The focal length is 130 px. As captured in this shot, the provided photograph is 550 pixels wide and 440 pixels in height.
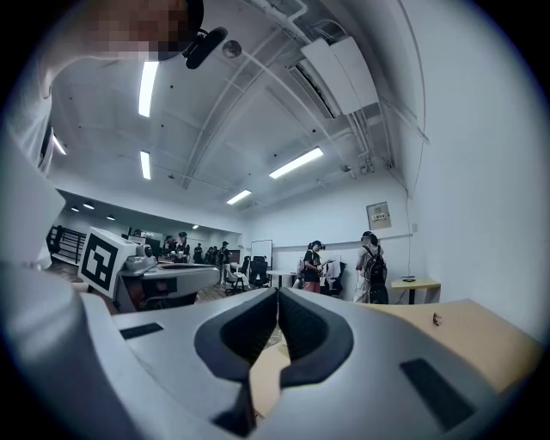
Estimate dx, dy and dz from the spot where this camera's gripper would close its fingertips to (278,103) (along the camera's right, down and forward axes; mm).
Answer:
(39, -2057, 1636)

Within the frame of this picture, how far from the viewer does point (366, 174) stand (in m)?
2.73

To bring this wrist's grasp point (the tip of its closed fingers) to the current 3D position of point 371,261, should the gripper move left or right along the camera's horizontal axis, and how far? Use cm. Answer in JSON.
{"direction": "right", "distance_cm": 147.1}

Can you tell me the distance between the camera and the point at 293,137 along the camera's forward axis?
2469mm

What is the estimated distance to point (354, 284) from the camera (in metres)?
2.52

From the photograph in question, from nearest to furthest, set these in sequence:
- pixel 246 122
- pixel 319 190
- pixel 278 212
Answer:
pixel 246 122, pixel 319 190, pixel 278 212

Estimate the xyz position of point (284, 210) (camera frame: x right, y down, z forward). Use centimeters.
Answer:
(27.1, -37.4, 442.1)

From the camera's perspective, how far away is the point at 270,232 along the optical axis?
15.587ft

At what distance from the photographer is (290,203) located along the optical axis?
433.3 cm

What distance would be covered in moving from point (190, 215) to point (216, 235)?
1644 millimetres

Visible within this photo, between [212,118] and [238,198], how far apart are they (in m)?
2.29

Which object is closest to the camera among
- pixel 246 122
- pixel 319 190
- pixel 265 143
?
pixel 246 122

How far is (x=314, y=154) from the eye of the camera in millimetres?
2102

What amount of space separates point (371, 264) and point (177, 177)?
5.86m

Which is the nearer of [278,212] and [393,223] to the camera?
[393,223]

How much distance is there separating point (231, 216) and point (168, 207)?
2530mm

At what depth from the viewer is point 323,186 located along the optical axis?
10.786 ft

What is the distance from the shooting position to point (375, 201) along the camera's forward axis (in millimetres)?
2519

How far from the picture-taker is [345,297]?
2.57 meters

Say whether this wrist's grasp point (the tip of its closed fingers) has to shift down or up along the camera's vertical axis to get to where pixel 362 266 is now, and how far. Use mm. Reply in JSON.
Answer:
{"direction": "down", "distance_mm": 688}

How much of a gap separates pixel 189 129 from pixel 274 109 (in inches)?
76.89

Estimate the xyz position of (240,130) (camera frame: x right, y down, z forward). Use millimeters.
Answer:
(-767, -1915, 2321)

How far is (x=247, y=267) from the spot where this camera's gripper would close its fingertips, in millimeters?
4206

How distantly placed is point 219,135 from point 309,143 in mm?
1927

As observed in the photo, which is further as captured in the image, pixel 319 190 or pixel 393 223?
pixel 319 190

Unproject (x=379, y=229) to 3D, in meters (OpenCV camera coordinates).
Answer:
(2.202, 0.172, 2.364)

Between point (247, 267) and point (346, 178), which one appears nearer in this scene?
point (346, 178)
